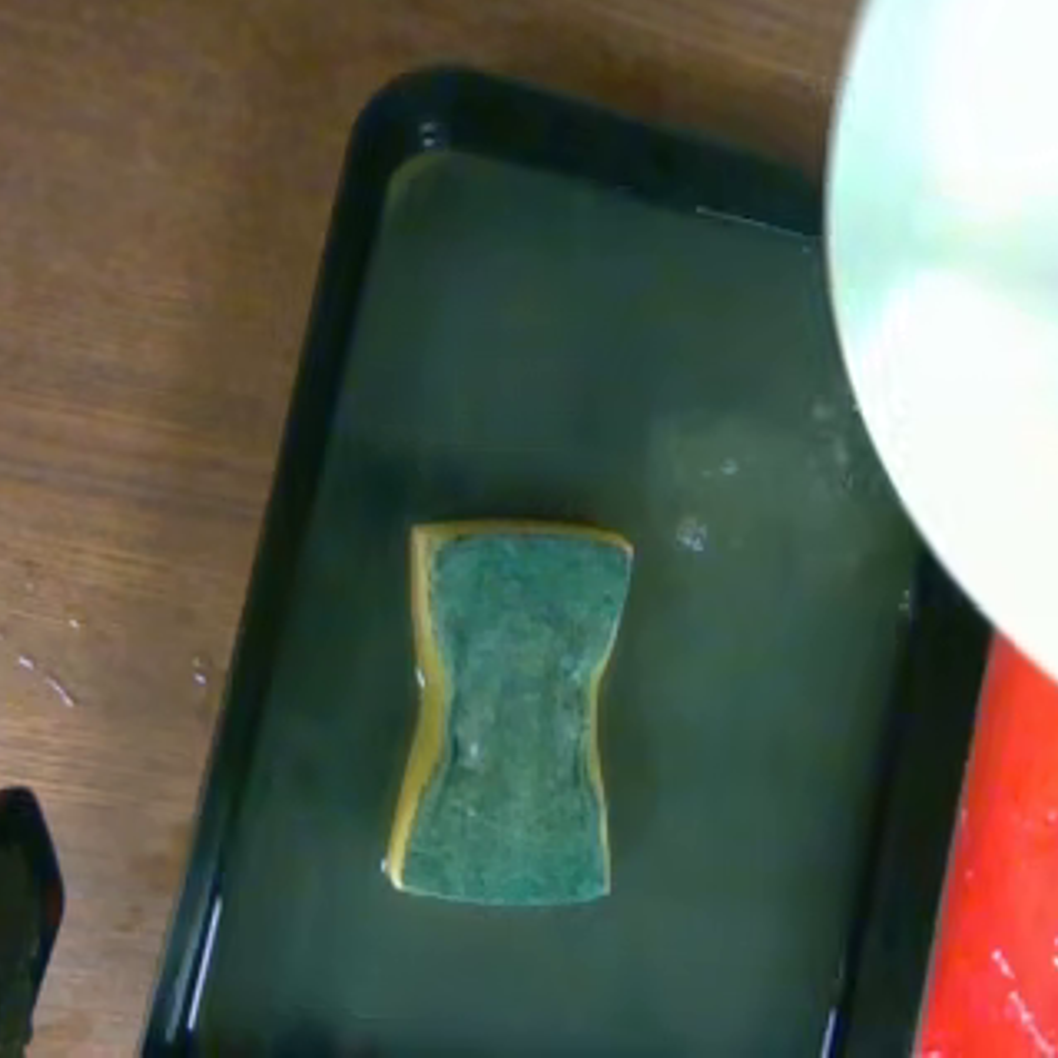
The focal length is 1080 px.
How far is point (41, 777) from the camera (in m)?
0.275
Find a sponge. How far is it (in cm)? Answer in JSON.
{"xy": [519, 582], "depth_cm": 27.1}
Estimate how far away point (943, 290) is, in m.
0.172
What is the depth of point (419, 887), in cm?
26.9
